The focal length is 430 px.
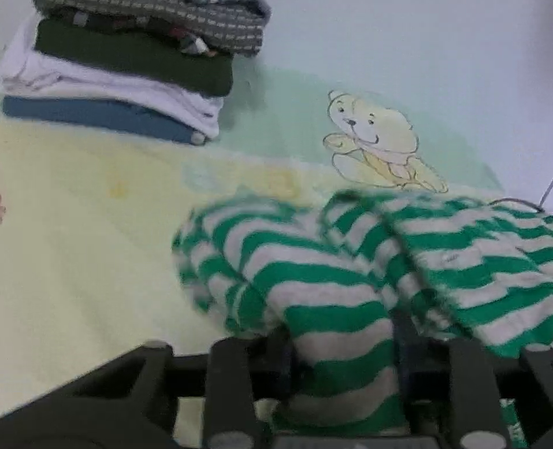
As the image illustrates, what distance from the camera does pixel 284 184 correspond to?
0.439 meters

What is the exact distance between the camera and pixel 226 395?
7.7cm

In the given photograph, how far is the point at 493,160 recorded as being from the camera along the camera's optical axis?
82.3cm

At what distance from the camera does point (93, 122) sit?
0.394m

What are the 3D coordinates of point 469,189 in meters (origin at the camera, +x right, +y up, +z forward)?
(0.272, 0.049, 0.568)

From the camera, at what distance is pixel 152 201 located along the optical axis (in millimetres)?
361

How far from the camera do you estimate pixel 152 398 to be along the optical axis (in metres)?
0.077

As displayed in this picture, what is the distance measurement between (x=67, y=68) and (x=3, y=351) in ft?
0.840

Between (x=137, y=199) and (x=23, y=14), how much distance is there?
384mm

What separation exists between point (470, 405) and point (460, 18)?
27.25 inches

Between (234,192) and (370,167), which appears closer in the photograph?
(234,192)

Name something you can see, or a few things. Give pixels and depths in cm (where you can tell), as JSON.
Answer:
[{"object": "green-and-grey striped garment", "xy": [346, 267]}, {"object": "bed", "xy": [28, 290], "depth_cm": 26.0}]

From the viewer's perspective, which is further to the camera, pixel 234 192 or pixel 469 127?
pixel 469 127

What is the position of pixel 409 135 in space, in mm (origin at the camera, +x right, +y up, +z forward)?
(198, 136, 622)

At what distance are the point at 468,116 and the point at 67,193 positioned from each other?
0.694 meters

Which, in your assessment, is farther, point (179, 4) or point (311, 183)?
point (311, 183)

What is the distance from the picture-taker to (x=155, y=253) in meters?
0.323

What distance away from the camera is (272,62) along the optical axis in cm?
62.3
